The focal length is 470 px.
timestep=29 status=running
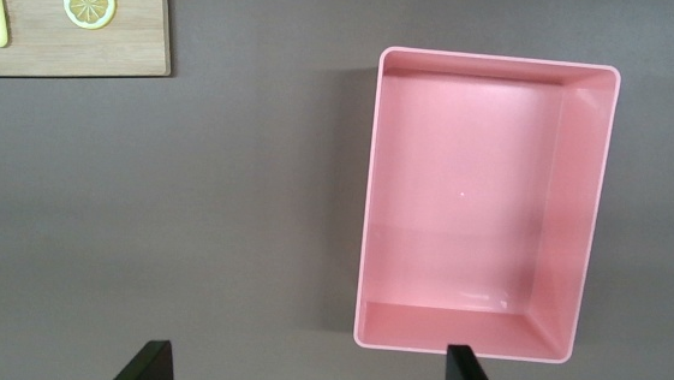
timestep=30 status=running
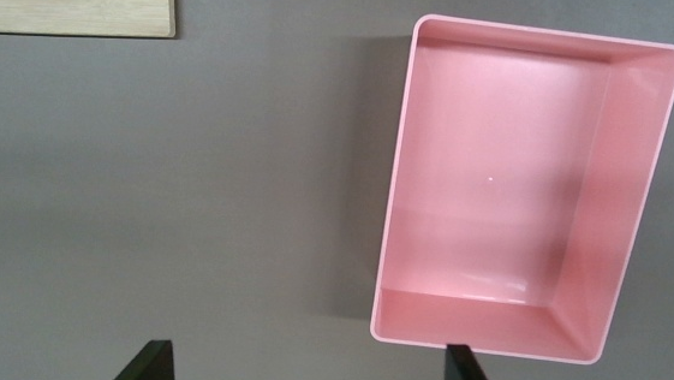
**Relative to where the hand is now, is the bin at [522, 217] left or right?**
right

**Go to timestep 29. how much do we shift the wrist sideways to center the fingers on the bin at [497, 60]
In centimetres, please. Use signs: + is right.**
17.1

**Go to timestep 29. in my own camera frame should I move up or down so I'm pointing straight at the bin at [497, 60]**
up

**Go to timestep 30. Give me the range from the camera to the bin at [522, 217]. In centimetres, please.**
55.2

